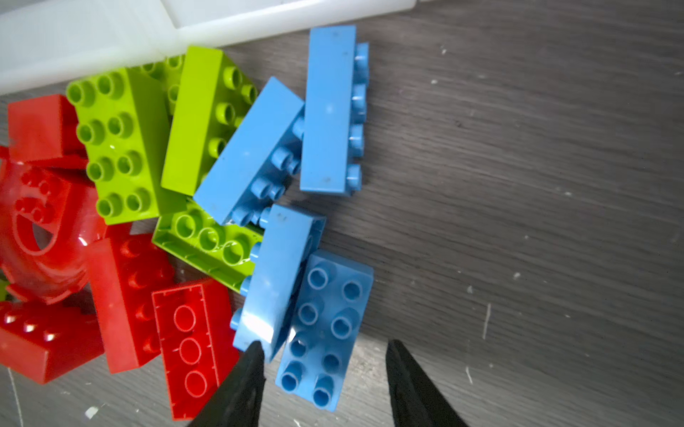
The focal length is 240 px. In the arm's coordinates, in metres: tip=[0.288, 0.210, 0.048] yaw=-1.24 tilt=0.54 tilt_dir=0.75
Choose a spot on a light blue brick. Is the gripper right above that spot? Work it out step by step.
Light blue brick: at (248, 180)
Spot straight below the gripper: (333, 333)
Error right in the picture ~ -0.036 m
Error up in the picture ~ 0.065 m
Picture right, in the arm's axes = (cos(yaw), sin(yaw)) = (cos(-1.24), sin(-1.24)) = (0.325, -0.946)
Picture up, in the arm's axes = (-sin(yaw), cos(yaw)) = (0.946, 0.325)
Move = error right * picture right + error up * picture up = -0.036 * (0.325, -0.946) + 0.065 * (0.946, 0.325) = (0.050, 0.055) m
Target = tip + move = (0.288, 0.210) + (0.050, 0.055) = (0.338, 0.265) m
Distance to move = sqrt(0.050**2 + 0.055**2) = 0.074 m
Lined up (within 0.02 m)? 0.074 >= 0.02, so no
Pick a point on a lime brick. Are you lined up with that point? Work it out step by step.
Lime brick: at (217, 94)
Spot straight below the gripper: (333, 333)
Error right in the picture ~ -0.051 m
Error up in the picture ~ 0.103 m
Picture right, in the arm's axes = (cos(yaw), sin(yaw)) = (cos(-1.24), sin(-1.24)) = (0.325, -0.946)
Picture up, in the arm's axes = (-sin(yaw), cos(yaw)) = (0.946, 0.325)
Move = error right * picture right + error up * picture up = -0.051 * (0.325, -0.946) + 0.103 * (0.946, 0.325) = (0.081, 0.082) m
Target = tip + move = (0.288, 0.210) + (0.081, 0.082) = (0.369, 0.292) m
Distance to move = sqrt(0.081**2 + 0.082**2) = 0.115 m
Lined up (within 0.02 m)? 0.115 >= 0.02, so no
